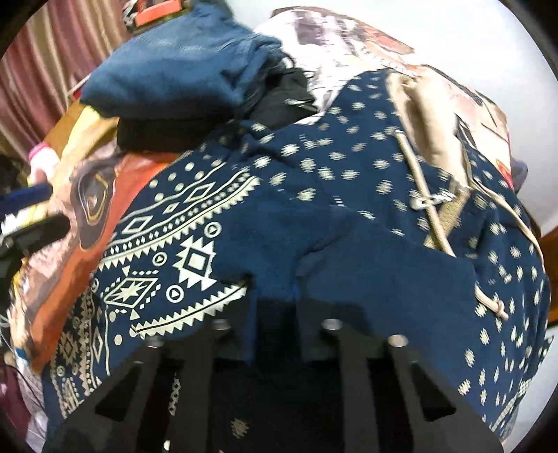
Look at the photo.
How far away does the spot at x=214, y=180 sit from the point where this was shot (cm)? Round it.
Roughly 16 centimeters from the viewpoint.

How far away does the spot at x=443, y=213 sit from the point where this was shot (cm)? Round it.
Roughly 12 centimeters from the viewpoint.

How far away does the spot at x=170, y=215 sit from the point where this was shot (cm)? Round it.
Roughly 14 centimeters from the viewpoint.

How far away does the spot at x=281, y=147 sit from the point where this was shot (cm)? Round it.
Roughly 16 centimeters from the viewpoint.

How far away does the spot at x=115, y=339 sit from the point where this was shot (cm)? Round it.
Roughly 9 centimeters from the viewpoint.

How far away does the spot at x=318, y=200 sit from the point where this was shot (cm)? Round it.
Roughly 14 centimeters from the viewpoint.

